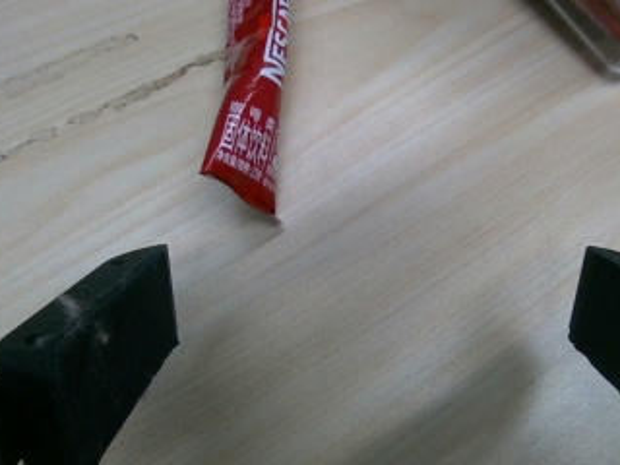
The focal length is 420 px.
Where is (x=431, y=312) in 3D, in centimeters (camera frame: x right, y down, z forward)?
(3.2, 2.1, 10.9)

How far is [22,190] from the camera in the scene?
0.418 ft

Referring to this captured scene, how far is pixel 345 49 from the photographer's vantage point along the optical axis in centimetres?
14.3

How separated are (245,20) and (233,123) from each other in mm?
46

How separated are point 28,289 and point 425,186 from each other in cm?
11.3

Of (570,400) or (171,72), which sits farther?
(171,72)

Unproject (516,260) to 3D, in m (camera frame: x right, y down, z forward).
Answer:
(0.057, 0.008, 0.113)

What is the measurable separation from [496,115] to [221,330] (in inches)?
4.15

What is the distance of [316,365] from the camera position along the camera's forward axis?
0.346 ft

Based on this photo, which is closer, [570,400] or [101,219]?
[570,400]

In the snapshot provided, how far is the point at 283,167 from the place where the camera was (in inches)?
4.98

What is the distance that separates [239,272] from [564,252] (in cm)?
9.0

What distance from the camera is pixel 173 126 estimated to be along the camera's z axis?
13.4cm

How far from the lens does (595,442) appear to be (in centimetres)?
9.5

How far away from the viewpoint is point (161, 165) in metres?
0.128

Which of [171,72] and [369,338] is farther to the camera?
[171,72]

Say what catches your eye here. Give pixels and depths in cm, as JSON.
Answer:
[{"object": "red sachet", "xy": [248, 126], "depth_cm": 11.1}]

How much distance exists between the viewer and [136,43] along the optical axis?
0.482 ft
